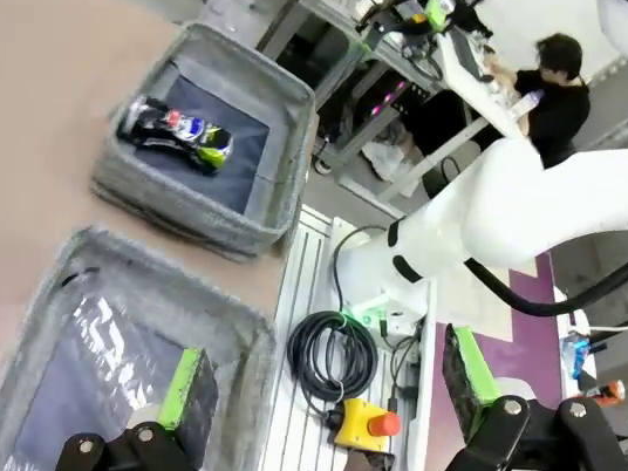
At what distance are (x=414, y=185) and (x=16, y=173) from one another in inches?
80.51

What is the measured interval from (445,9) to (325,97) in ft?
4.469

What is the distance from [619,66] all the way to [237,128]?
10.652ft

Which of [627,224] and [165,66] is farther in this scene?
[165,66]

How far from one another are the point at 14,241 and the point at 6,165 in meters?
0.094

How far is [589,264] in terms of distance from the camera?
8.313ft

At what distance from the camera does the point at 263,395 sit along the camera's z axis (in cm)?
36.9

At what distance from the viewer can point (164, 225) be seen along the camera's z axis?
0.458 m

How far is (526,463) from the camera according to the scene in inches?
3.59

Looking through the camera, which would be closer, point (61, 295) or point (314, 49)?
point (61, 295)

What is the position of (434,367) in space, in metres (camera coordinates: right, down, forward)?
(0.228, 0.251, 0.762)

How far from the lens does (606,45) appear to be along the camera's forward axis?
2346 mm

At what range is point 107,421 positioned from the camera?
0.333m

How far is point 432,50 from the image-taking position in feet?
5.556

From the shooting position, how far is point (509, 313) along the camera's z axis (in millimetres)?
892

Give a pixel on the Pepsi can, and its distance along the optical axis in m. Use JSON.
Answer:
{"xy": [177, 132], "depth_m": 0.472}

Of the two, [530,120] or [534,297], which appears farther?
[530,120]

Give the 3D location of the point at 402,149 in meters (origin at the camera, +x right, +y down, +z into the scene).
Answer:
(0.499, -0.487, 2.335)
